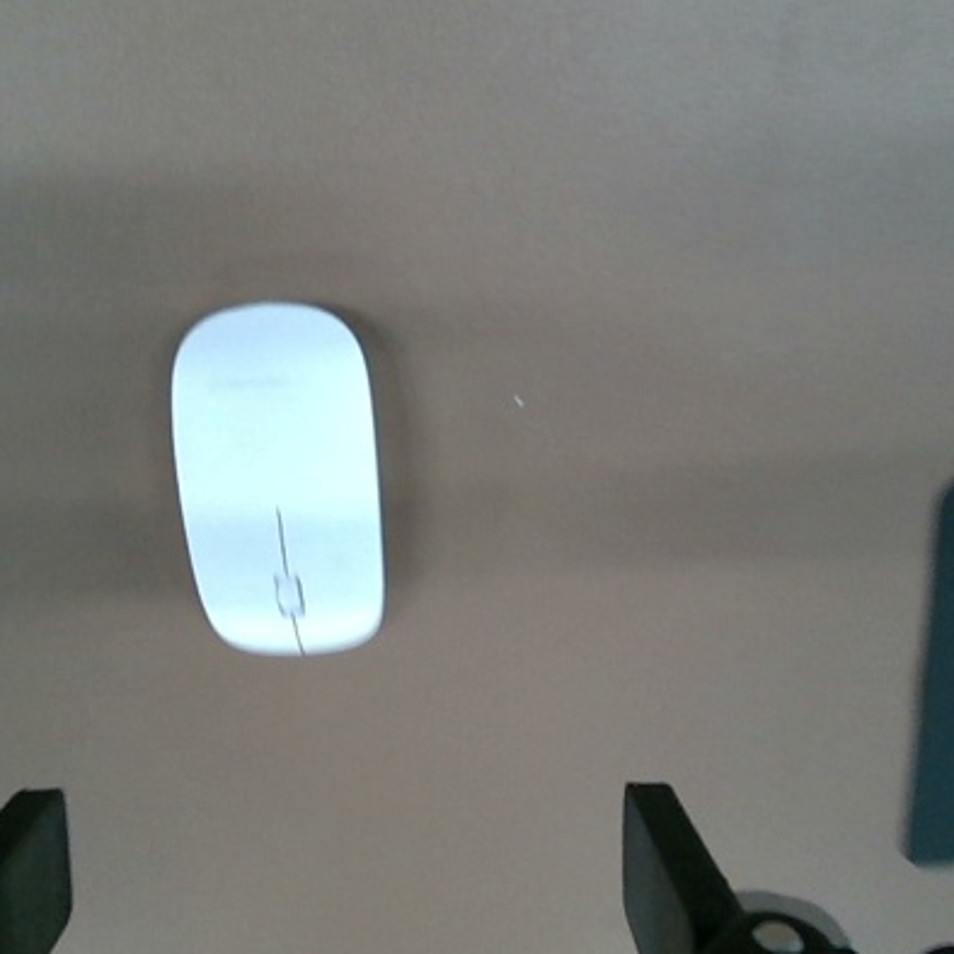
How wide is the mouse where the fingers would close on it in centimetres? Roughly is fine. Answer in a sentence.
It measures about 6 cm.

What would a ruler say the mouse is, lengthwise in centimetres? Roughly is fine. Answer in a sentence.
I make the mouse about 11 cm.

